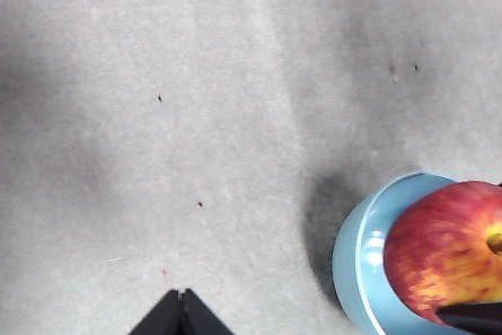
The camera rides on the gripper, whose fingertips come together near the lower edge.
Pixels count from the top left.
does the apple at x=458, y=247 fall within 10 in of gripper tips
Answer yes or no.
yes
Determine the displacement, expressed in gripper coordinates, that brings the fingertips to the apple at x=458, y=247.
5.6 in right; 1.7 in down; 5.4 in forward
